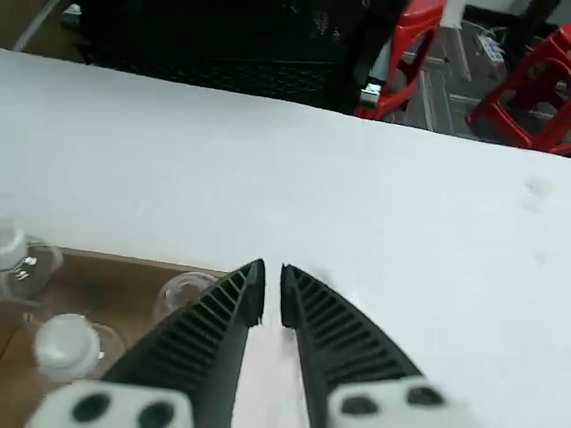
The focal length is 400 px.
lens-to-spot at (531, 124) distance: 66.6 inches
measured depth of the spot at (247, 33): 21.6 inches
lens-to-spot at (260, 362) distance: 12.5 inches
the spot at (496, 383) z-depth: 13.2 inches
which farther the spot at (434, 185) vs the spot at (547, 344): the spot at (434, 185)
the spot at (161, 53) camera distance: 23.5 inches
